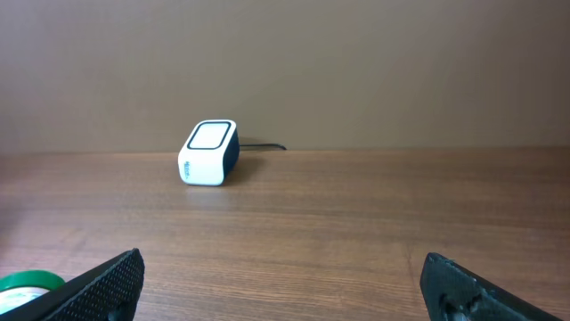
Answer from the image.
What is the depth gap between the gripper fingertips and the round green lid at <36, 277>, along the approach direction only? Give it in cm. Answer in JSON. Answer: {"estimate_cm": 12.5}
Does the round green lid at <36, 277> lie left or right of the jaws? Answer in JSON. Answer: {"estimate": "left"}
